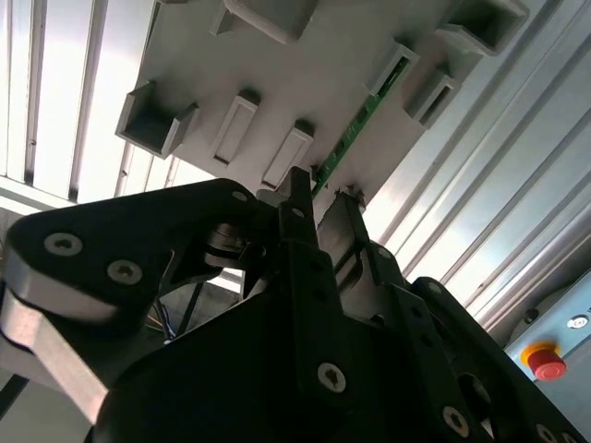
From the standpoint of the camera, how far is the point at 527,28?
0.246m

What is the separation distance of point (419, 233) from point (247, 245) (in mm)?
256

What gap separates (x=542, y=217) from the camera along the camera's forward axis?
321mm

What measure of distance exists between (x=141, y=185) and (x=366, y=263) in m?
0.265

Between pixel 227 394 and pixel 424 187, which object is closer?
pixel 227 394

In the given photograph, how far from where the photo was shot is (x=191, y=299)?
4.634 ft

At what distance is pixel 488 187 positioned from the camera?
0.309 metres

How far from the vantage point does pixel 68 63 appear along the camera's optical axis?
0.895 ft

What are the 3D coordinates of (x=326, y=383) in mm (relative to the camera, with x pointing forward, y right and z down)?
(63, 6, 29)

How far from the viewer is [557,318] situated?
1.090ft

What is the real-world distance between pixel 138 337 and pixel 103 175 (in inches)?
11.49

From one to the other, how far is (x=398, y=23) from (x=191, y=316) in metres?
1.455

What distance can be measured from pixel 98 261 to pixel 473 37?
0.231 m

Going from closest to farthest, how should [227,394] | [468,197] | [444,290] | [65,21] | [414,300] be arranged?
[227,394], [414,300], [444,290], [65,21], [468,197]

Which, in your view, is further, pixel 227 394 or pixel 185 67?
pixel 185 67

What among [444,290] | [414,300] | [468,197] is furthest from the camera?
[468,197]

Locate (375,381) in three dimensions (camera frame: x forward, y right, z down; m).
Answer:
(0.077, 0.017, 0.035)

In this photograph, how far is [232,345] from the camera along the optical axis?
0.072 metres

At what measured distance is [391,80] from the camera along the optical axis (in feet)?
0.794

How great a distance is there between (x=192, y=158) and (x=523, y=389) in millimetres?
269

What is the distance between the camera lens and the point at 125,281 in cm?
7.0

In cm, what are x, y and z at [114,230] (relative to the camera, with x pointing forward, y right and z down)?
(8.1, -4.0, 0.3)
